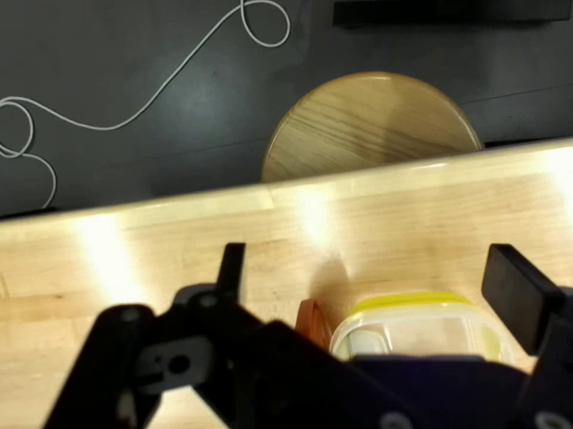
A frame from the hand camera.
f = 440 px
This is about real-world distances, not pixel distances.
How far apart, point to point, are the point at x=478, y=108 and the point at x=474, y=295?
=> 41.8 inches
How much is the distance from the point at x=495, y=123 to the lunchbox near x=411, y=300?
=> 42.5 inches
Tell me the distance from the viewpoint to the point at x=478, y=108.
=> 48.9 inches
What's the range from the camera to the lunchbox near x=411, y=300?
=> 13.2 inches
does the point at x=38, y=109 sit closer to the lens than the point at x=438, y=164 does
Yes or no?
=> No
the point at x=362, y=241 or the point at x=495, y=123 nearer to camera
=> The point at x=362, y=241
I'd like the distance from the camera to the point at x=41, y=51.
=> 58.2 inches
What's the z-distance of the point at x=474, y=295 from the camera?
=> 12.9 inches
